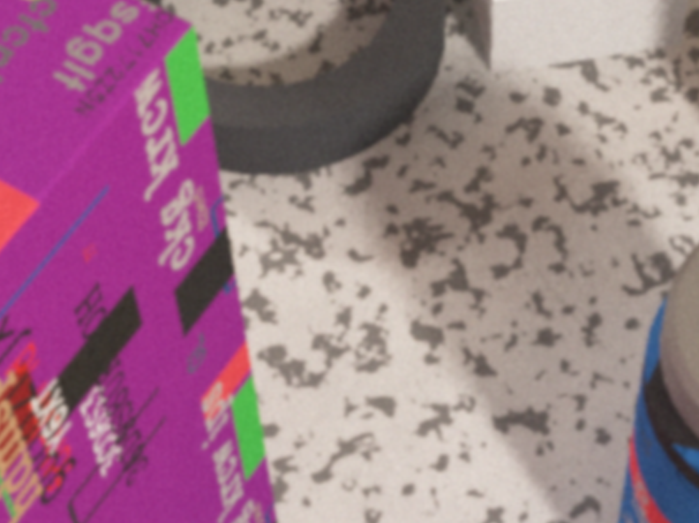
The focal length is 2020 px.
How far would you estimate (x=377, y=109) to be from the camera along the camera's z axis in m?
0.58

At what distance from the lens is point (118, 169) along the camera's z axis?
342 millimetres

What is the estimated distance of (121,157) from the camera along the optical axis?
0.34 meters

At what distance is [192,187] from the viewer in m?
0.37

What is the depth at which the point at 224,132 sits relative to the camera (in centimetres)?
57.1

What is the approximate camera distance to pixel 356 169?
0.59m
